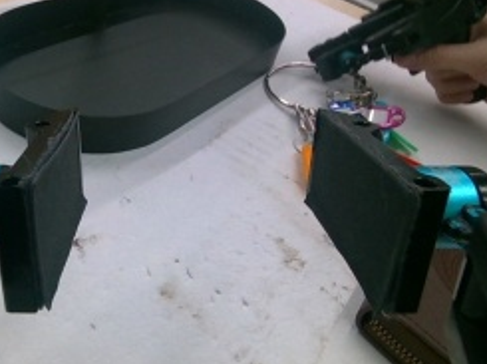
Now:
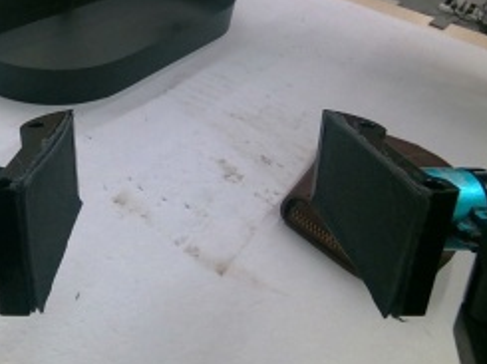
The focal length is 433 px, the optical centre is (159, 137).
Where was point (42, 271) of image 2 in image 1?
on the gripper
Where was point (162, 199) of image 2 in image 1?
[215, 292]
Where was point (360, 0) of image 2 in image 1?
hidden
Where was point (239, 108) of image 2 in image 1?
[293, 168]
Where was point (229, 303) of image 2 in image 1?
out of view
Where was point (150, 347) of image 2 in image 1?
out of view
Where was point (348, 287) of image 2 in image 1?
out of view
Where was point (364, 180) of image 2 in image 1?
on the gripper
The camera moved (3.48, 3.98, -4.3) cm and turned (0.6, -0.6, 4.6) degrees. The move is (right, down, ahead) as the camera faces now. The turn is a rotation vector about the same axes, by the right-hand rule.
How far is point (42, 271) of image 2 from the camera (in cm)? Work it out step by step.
Same point in image 1: it moves with the camera, so can't triangulate
Estimated depth: about 8.3 cm
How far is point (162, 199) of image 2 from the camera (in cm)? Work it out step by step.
Same point in image 1: (215, 292)
Lens distortion: small
Without the rotation = (215, 292) rotated by (-0.6, 0.6, -4.6) degrees = (232, 292)
Shift in y = 292 - 199 = 93 px
Pixels from centre = 292 - 137 = 155 px
Depth = (focal length * move down - pixels from centre * move ahead) / shift = (433 * 3.98 - 155 * (-4.3)) / 93 = (1723.34 - (-666.5)) / 93 = 2389.84 / 93 = 25.7 cm
